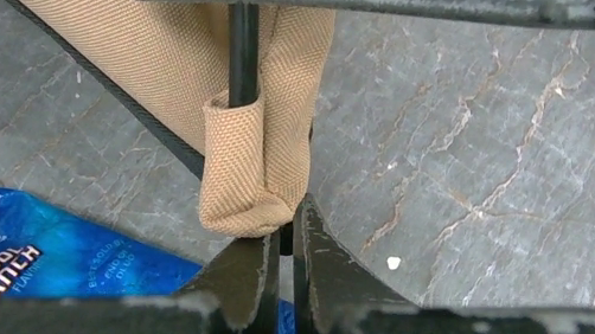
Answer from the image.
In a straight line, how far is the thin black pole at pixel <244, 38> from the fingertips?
The gap is 5.5 cm.
